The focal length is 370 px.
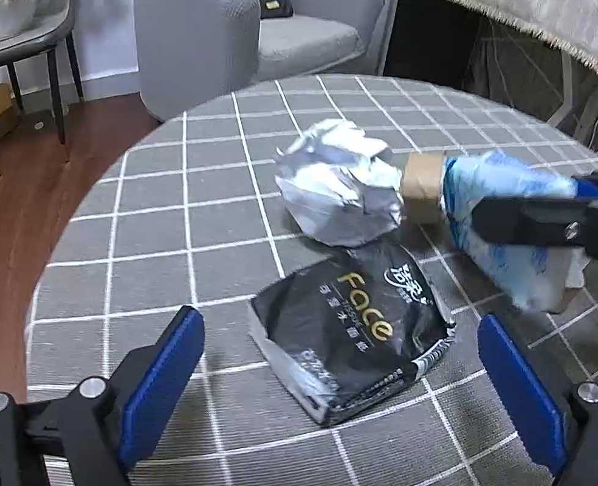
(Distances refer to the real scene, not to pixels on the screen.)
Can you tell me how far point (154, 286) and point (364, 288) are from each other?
3.63 inches

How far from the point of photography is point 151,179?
0.210 metres

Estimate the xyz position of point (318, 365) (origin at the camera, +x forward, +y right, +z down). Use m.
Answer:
(0.120, 0.006, 0.041)

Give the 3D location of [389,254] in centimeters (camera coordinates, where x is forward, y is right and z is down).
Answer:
(15.5, 3.8, 0.5)

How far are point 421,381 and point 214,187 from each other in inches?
5.86

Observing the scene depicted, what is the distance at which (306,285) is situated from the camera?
0.464ft

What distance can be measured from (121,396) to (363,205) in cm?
11.3

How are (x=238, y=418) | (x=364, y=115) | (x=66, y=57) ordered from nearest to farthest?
(x=238, y=418)
(x=364, y=115)
(x=66, y=57)

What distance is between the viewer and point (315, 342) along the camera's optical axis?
12.5 centimetres

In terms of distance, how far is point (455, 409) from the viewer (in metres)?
0.128

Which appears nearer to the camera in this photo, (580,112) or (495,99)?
(580,112)

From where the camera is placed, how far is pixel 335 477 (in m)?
0.110

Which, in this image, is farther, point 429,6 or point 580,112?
point 429,6

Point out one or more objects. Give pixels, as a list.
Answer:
- brown cardboard tape ring [424,187]

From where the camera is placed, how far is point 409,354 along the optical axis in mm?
129

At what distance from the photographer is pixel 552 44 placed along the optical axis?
2.263ft

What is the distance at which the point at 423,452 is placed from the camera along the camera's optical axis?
0.116 m

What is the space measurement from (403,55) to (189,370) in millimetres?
1606
